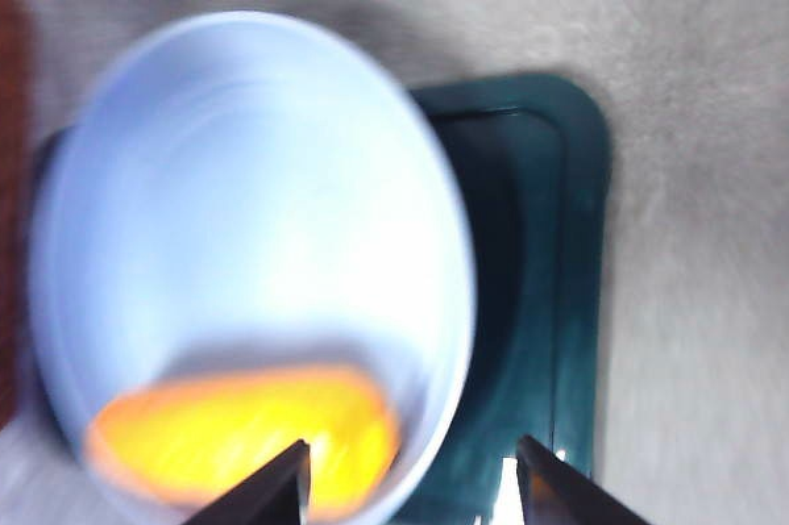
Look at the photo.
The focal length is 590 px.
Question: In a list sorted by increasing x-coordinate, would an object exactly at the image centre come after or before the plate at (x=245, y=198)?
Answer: After.

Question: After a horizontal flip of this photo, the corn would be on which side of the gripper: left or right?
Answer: Right.

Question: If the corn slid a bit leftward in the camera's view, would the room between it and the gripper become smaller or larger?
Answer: Larger.

